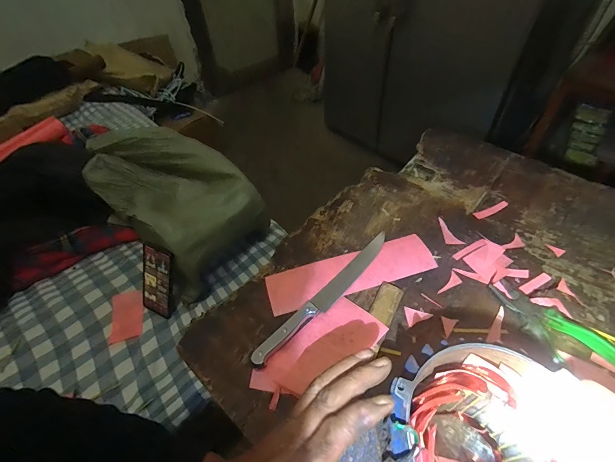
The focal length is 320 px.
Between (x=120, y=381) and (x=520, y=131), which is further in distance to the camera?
(x=520, y=131)

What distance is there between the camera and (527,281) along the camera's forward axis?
48.2 centimetres

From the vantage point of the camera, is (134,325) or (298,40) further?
(298,40)

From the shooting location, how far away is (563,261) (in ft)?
1.646

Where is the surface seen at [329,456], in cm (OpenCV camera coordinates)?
(1.5, 15.6, 21.9)

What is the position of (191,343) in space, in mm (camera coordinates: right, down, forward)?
(-165, 160, 450)

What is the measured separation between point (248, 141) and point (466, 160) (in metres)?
1.251

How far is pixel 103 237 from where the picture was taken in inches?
32.70

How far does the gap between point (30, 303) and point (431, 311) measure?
34.58 inches

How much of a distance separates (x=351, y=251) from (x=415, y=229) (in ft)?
0.406

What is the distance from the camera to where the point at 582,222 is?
0.547 metres

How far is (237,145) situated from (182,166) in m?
0.928

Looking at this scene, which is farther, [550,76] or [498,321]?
[550,76]

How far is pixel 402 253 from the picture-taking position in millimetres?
524

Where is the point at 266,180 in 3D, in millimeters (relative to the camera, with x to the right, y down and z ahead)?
(-199, -244, 1543)

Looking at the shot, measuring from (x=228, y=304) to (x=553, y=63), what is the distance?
64.04 inches

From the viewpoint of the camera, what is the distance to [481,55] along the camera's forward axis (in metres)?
1.296

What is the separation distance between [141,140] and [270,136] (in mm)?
985

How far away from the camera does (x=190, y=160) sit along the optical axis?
31.40 inches

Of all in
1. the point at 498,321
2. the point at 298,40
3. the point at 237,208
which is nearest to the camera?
the point at 498,321

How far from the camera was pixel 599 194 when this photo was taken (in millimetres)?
580

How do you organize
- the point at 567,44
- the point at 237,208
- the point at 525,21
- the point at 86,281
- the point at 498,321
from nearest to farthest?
the point at 498,321, the point at 237,208, the point at 86,281, the point at 525,21, the point at 567,44

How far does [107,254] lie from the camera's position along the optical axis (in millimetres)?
827
